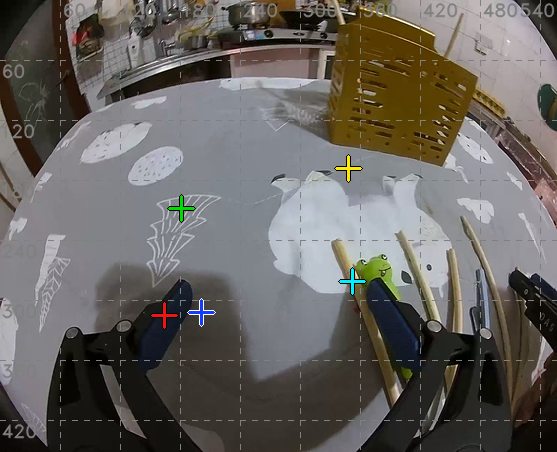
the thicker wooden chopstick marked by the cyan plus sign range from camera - 0.119 meters
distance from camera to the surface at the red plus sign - 0.079 meters
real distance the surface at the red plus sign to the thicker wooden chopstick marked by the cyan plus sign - 0.103 meters
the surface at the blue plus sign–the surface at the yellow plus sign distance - 0.166 meters
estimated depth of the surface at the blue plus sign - 0.107 meters
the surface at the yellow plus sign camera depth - 0.186 meters
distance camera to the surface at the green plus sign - 0.152 meters
